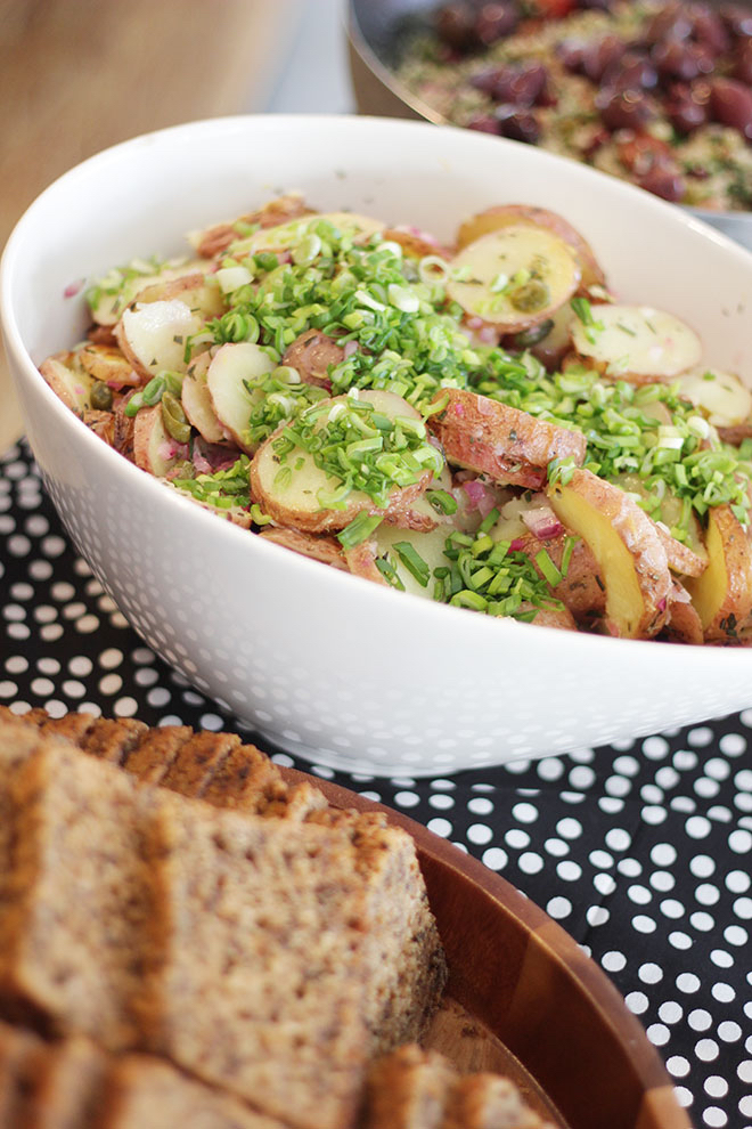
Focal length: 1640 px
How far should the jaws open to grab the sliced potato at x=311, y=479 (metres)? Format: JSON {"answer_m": 0.034}
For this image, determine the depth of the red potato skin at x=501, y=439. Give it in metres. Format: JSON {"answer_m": 0.460}
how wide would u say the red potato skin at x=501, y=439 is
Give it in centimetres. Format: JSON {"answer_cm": 2.1}
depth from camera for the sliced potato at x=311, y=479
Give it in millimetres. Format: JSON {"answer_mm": 454}
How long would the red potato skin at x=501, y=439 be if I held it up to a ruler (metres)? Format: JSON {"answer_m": 0.045}
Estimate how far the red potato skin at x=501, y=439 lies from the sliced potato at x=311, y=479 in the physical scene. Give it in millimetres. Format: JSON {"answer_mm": 55}
